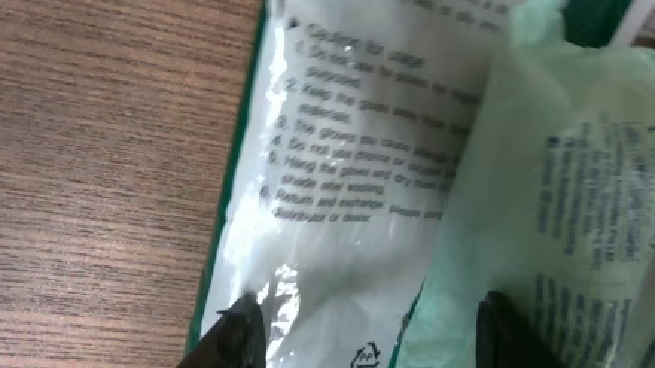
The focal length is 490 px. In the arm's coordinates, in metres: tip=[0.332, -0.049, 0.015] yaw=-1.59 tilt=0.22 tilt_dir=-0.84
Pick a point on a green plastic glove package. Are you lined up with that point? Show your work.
Green plastic glove package: at (614, 222)
Spot straight below the gripper: (369, 273)
Offset right in the image ~ 0.034 m
Offset up in the image ~ 0.027 m
Image right, in the arm's axes = (cos(yaw), sin(yaw)) = (cos(-1.59), sin(-1.59)) = (-0.019, -1.000)
Image up, in the arm's axes = (-sin(yaw), cos(yaw)) = (1.000, -0.019)
Move = offset right * image right + offset up * image up = 0.034 * (-0.019, -1.000) + 0.027 * (1.000, -0.019) = (0.026, -0.035) m
Target = tip + move = (0.332, -0.049) + (0.026, -0.035) = (0.358, -0.084) m
Distance to move = sqrt(0.026**2 + (-0.035)**2) = 0.044 m
Lined up (within 0.02 m)? 0.044 >= 0.02, so no
